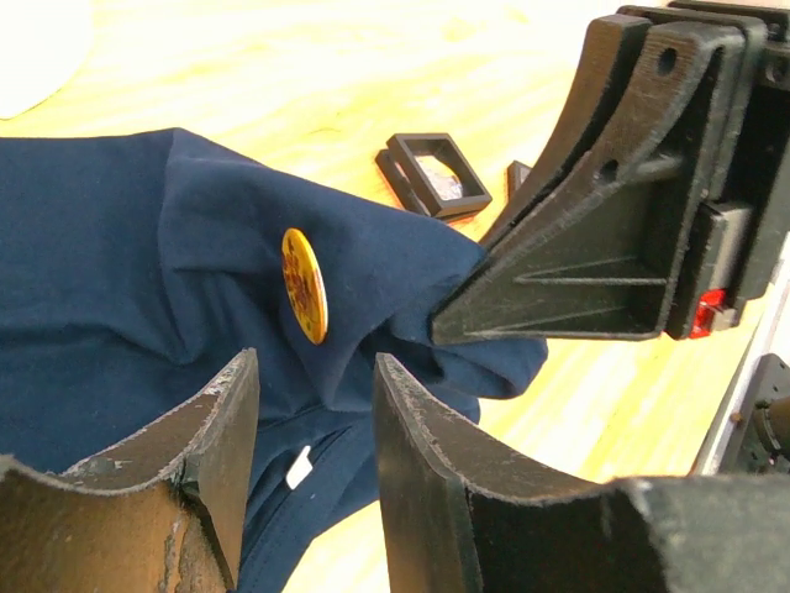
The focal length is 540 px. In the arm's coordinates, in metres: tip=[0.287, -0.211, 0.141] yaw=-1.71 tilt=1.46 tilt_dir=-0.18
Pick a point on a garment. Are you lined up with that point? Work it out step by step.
Garment: at (36, 278)
Spot straight below the gripper: (218, 467)
Error right in the image ≈ -0.095 m
Error up in the image ≈ 0.072 m
Image right, in the arm's axes = (cos(yaw), sin(yaw)) = (cos(-1.71), sin(-1.71)) = (-0.139, -0.990)
Image up, in the arm's axes = (-sin(yaw), cos(yaw)) = (0.990, -0.139)
Move = error right × image right + error up × image up = -0.095 × (-0.139, -0.990) + 0.072 × (0.990, -0.139) = (0.084, 0.084) m
Target = tip + move = (0.287, -0.211) + (0.084, 0.084) = (0.371, -0.127) m
Distance to move = √(0.084² + 0.084²) = 0.119 m
Lined up (within 0.02 m)? 0.119 ≥ 0.02, so no
